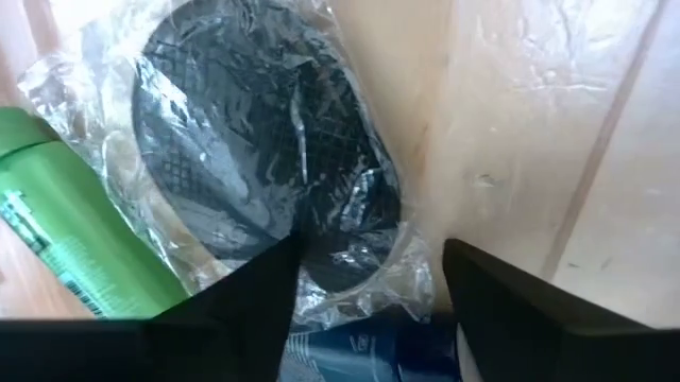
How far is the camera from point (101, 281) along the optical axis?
12.1cm

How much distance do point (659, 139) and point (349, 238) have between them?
0.08m

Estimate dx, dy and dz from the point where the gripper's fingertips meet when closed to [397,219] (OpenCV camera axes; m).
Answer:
(0.005, -0.012, -0.010)

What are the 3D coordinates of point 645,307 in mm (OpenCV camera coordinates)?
(86, 32, 97)

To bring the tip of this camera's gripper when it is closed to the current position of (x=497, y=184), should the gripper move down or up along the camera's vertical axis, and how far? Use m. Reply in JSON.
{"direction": "up", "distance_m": 0.022}

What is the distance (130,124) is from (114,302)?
0.212 ft

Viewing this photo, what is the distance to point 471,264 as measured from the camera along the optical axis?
8.8 centimetres

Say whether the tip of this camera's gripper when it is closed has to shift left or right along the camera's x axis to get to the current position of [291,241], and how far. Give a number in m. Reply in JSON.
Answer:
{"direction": "left", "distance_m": 0.025}

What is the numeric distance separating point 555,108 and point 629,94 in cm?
1.5

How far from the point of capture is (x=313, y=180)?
0.10 metres

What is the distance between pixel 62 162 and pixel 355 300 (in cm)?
10.8

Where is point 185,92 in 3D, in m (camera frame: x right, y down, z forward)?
(-0.043, -0.028, 0.096)

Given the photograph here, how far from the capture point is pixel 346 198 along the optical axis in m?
0.10

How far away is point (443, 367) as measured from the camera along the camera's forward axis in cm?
10.2

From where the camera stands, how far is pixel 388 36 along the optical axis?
8.6 centimetres

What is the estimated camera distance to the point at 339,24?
0.09m

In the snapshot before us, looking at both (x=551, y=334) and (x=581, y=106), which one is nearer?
(x=551, y=334)

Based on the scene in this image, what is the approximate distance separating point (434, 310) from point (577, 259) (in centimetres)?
4.4

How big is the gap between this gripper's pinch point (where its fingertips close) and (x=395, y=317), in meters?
0.02

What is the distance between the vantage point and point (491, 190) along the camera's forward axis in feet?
0.31

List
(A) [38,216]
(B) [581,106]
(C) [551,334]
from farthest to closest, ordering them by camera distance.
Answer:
(A) [38,216], (B) [581,106], (C) [551,334]

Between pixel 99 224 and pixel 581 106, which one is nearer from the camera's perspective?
pixel 581 106

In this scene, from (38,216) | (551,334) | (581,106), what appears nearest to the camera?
(551,334)

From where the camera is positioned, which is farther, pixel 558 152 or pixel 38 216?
pixel 38 216

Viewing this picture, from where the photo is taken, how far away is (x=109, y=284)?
0.397ft

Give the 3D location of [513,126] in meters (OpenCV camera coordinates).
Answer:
(0.043, -0.017, 0.087)

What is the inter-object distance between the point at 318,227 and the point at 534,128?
0.06 metres
